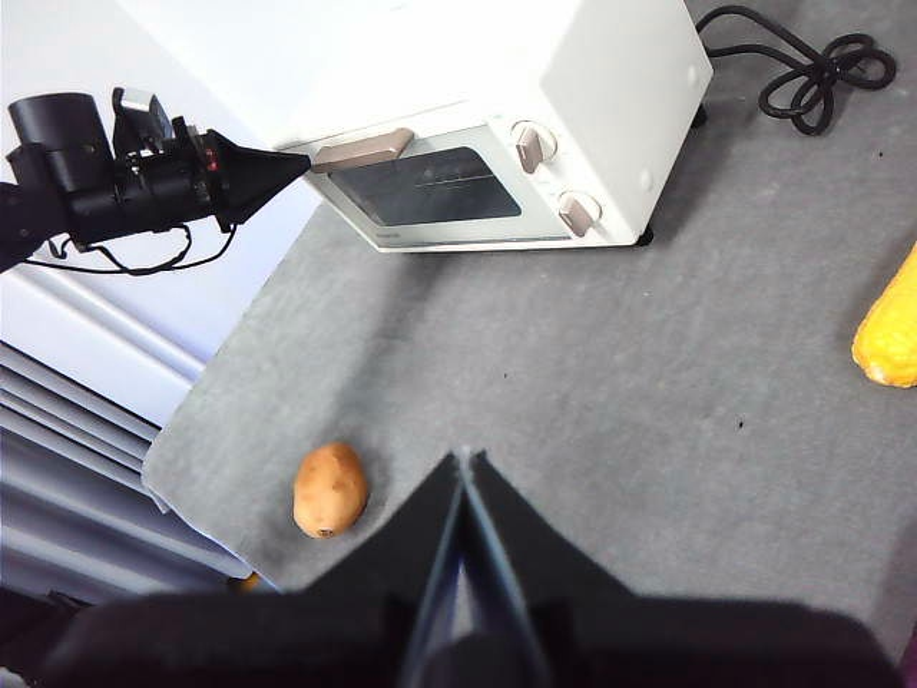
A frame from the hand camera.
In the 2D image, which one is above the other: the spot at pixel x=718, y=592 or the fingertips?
In the 2D image, the fingertips are above the spot at pixel x=718, y=592.

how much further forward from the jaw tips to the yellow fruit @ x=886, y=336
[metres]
0.227 m.

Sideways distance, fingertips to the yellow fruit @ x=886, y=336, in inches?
Close to 9.3 in right.

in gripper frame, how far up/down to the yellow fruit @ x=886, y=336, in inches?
You'd move 2.3 in down.

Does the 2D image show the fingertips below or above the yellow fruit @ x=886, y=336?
The fingertips appear below the yellow fruit @ x=886, y=336 in the 2D image.

